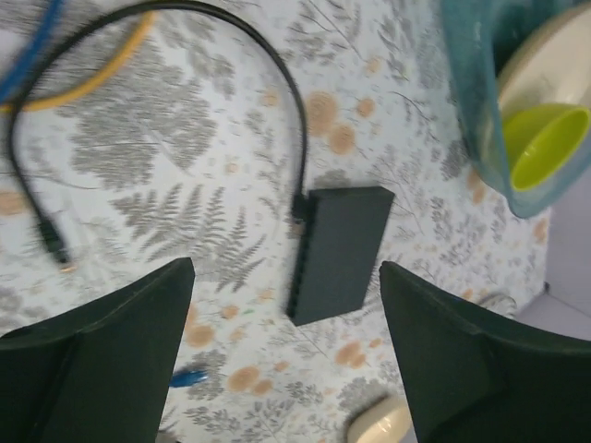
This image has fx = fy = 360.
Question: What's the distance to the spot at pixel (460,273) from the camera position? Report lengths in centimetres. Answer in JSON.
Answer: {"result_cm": 60.3}

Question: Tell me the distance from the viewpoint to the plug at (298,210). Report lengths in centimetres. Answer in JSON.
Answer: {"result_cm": 36.1}

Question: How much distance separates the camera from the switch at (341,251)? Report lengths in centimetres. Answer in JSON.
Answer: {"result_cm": 39.4}

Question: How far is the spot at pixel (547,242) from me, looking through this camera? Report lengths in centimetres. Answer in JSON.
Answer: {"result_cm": 73.0}

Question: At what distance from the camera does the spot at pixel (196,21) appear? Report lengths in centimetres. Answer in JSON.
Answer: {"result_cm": 25.0}

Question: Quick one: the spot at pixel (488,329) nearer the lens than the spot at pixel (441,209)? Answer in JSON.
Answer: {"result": true}

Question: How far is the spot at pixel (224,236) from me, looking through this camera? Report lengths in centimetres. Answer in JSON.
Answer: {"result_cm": 34.2}

